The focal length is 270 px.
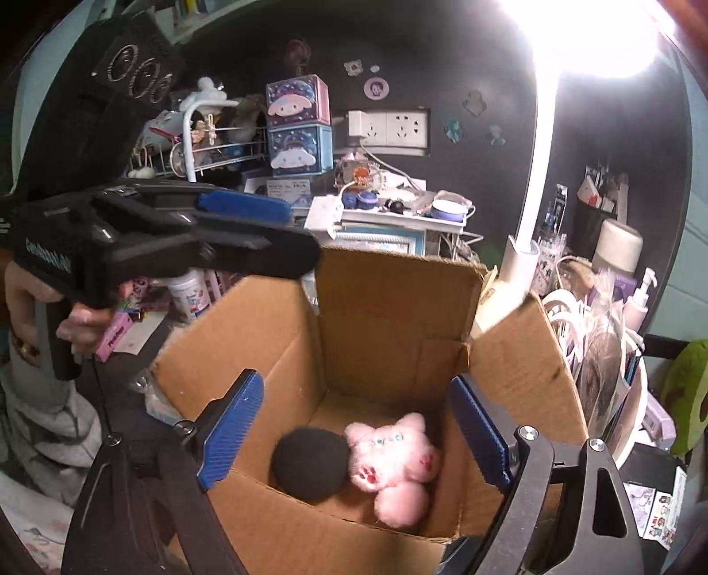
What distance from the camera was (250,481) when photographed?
4.52 inches

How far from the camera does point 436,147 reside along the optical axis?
446 millimetres

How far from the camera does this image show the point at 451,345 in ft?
0.702

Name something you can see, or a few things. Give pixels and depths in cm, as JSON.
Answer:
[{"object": "cluttered white shelf", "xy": [390, 216], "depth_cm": 37.2}, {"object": "pink plush cat", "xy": [394, 459], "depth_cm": 18.8}, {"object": "open cardboard box", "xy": [397, 310], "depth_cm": 21.3}]

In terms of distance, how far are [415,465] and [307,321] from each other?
0.151m

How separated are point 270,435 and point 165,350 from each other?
122 mm

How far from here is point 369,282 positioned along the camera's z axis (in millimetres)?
208

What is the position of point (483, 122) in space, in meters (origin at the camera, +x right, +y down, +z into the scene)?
(0.243, -0.336, 0.386)

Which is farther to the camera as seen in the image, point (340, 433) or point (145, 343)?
point (145, 343)

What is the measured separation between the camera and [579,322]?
0.458 ft

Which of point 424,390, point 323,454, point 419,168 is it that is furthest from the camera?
point 419,168

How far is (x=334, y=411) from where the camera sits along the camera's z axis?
274 millimetres

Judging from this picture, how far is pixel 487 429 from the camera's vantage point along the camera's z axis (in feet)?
0.242

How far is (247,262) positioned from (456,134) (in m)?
0.508

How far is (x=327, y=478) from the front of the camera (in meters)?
0.184

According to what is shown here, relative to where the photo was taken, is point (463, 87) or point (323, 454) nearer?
point (323, 454)

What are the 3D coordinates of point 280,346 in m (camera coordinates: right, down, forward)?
(-0.055, 0.034, 0.198)

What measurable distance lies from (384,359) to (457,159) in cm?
41.9
